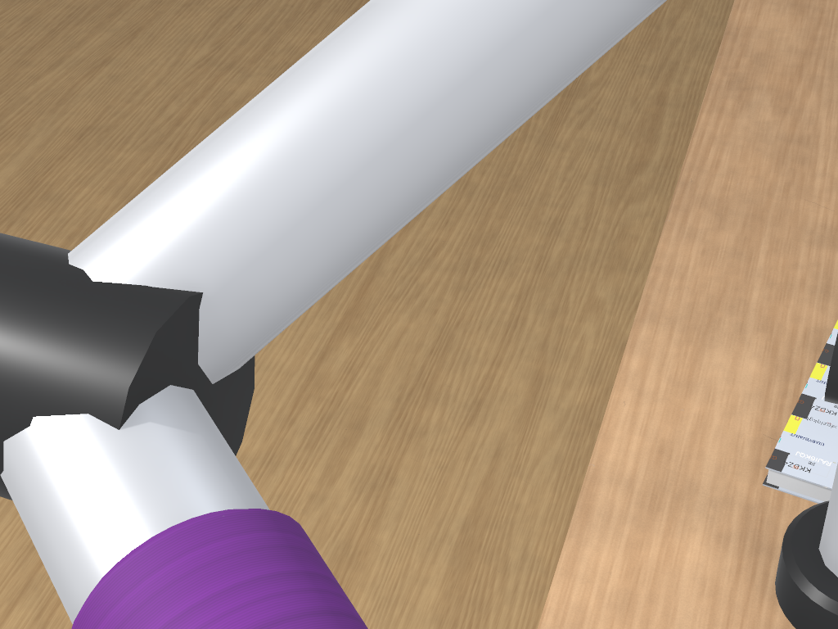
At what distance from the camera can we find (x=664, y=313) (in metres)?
0.886

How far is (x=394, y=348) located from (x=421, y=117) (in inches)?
71.82

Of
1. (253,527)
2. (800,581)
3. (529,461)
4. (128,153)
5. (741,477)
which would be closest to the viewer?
(253,527)

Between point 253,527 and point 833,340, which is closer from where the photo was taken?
point 253,527

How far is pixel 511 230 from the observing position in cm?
239.6

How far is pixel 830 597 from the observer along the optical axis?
65.2cm

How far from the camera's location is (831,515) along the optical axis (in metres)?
0.655

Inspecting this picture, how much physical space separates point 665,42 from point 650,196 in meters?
0.612

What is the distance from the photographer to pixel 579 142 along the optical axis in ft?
8.607

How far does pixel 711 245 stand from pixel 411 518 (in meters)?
0.992

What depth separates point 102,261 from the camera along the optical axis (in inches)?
12.71

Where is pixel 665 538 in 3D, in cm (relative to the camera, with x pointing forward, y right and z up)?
(73.2, 13.2, -12.0)

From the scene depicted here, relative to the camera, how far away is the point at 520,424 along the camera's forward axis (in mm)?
2000

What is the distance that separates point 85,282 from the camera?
0.320m

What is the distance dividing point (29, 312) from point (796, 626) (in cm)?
48.1

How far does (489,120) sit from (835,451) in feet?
1.612

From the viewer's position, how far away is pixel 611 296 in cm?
223.8

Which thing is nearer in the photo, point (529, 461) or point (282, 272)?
point (282, 272)

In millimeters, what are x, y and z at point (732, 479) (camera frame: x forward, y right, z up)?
(765, 176, -92)

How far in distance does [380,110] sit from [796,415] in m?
0.524

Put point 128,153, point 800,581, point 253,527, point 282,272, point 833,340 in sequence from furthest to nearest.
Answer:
1. point 128,153
2. point 833,340
3. point 800,581
4. point 282,272
5. point 253,527

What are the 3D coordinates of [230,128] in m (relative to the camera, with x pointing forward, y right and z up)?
(0.332, -0.046, 0.045)

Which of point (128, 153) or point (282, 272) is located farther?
point (128, 153)
